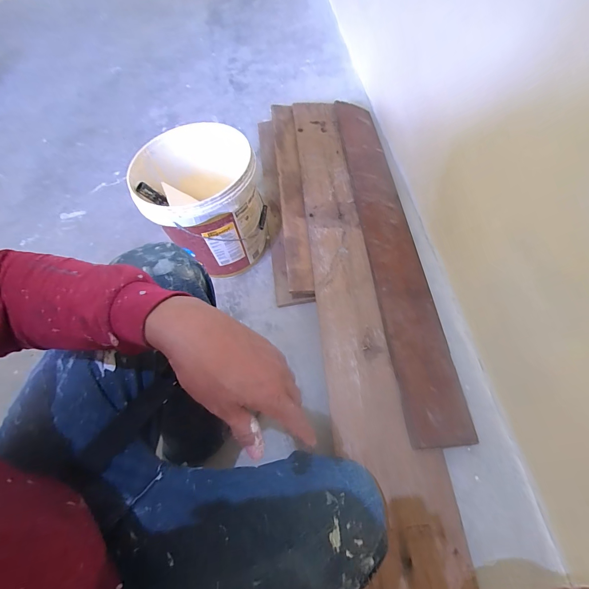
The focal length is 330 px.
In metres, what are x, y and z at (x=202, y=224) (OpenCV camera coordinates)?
(-0.211, -0.160, 0.762)

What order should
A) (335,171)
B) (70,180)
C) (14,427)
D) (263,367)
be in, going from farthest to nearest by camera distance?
(70,180)
(335,171)
(14,427)
(263,367)

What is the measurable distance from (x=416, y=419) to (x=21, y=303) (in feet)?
2.196

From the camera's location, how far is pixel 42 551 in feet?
0.901

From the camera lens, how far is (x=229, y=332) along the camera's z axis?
0.921ft

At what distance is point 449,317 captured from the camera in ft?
2.753

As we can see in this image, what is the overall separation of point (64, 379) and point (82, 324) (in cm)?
12.3

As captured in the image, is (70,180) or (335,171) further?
(70,180)

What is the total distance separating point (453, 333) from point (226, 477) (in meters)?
0.636

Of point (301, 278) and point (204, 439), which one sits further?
point (301, 278)

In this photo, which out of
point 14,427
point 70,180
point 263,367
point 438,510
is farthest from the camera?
point 70,180

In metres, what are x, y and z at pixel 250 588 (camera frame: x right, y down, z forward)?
(-0.051, 0.343, 0.385)

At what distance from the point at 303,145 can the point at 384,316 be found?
0.675 m

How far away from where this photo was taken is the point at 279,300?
2.982 feet

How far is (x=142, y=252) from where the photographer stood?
40.4 cm

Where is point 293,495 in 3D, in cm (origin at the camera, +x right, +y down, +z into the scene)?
(-0.2, 27.4, 45.0)

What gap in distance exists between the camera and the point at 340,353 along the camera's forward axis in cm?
75.3

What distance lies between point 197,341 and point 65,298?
14.9 centimetres

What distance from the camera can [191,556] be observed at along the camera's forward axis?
39.5 cm

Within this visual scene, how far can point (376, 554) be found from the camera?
471mm

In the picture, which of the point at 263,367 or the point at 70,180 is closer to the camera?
the point at 263,367

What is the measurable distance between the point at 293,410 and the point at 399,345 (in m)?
0.510

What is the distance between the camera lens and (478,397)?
73.6cm
